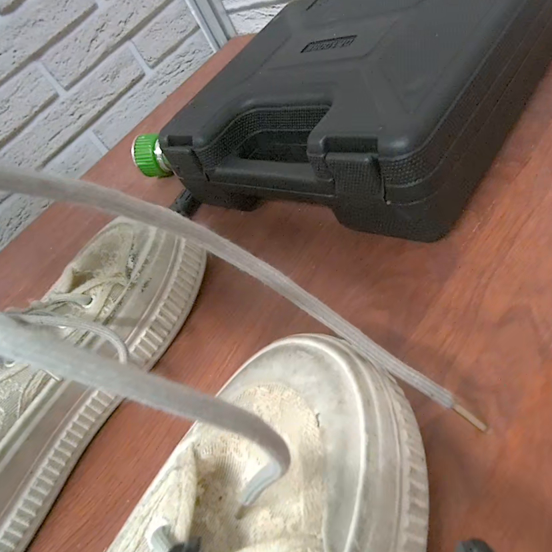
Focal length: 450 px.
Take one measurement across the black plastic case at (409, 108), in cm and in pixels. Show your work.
Physical size ≈ 24.9 cm
Opposite edges: (173, 170), (543, 74)
Size in the image = sqrt((543 - 173)^2 + (170 - 74)^2) = 382 px
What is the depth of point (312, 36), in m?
0.31
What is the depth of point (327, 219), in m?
0.28
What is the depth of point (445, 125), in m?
0.20
